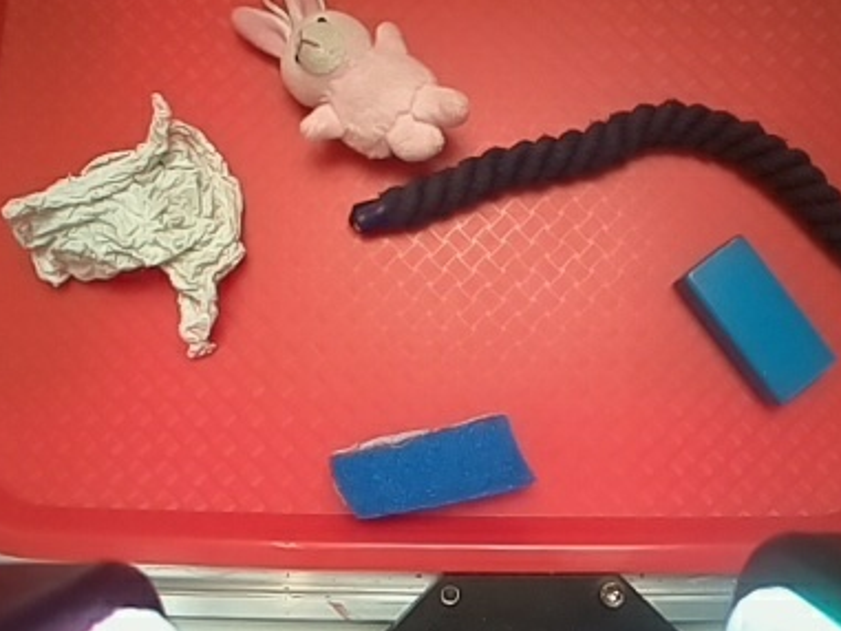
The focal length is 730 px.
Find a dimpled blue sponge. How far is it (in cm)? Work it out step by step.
Pixel: (433, 468)
Endpoints: (337, 488), (519, 451)
Size in pixels = sqrt((519 - 337)^2 + (488 - 451)^2) = 186 px
Real size: about 7.6 cm
Depth = focal length * real size / size in pixels = 730 * 7.6 / 186 = 29.8 cm
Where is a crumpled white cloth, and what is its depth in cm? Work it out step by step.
Pixel: (126, 217)
Endpoints: (90, 163), (213, 330)
Size in pixels = sqrt((213 - 90)^2 + (330 - 163)^2) = 207 px
Real size: about 9.1 cm
Depth = focal length * real size / size in pixels = 730 * 9.1 / 207 = 32.1 cm
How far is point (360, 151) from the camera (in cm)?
31.8
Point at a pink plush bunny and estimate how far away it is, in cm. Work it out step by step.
Pixel: (354, 78)
Endpoints: (310, 108), (396, 25)
Size in pixels = sqrt((396 - 310)^2 + (108 - 25)^2) = 120 px
Real size: about 5.3 cm
Depth = focal length * real size / size in pixels = 730 * 5.3 / 120 = 32.2 cm
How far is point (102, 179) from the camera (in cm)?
31.3
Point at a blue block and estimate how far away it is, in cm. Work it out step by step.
Pixel: (753, 318)
Endpoints: (707, 259), (808, 387)
Size in pixels = sqrt((808 - 707)^2 + (387 - 259)^2) = 163 px
Real size: about 7.0 cm
Depth = focal length * real size / size in pixels = 730 * 7.0 / 163 = 31.3 cm
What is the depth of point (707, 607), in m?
0.310
